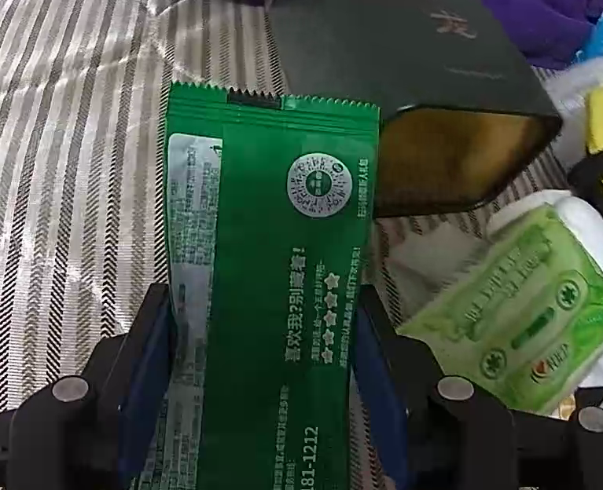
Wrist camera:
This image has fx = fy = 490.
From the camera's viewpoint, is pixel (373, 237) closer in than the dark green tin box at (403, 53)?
No.
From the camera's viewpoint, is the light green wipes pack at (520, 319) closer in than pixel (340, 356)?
No.
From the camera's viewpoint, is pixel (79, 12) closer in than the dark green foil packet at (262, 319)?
No.
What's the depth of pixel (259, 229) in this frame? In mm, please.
Maybe 115 millimeters.
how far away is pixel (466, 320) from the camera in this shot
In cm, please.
13.7 centimeters or so.
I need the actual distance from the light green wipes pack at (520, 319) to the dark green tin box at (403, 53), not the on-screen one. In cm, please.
Best guess: 8.8 centimeters.
